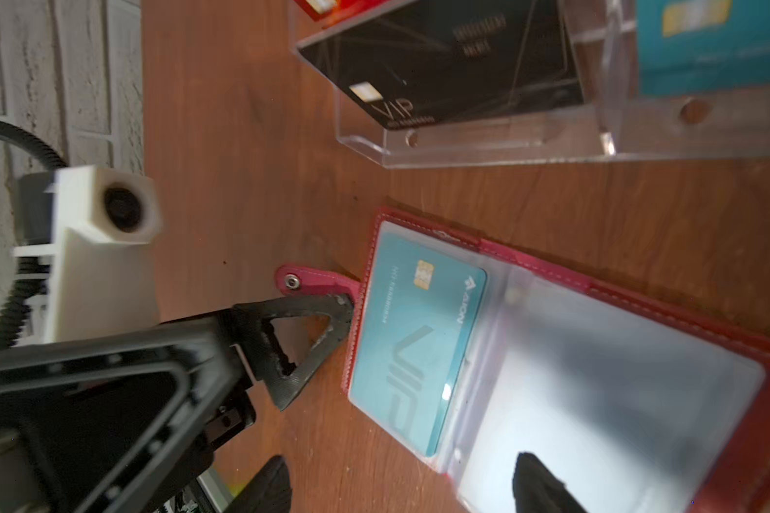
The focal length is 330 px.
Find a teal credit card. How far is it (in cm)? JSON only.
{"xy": [425, 287], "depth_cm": 14.4}
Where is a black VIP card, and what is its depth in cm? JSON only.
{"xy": [428, 62], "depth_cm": 10.5}
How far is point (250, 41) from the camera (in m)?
0.233
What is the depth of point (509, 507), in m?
0.128
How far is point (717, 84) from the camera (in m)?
0.086
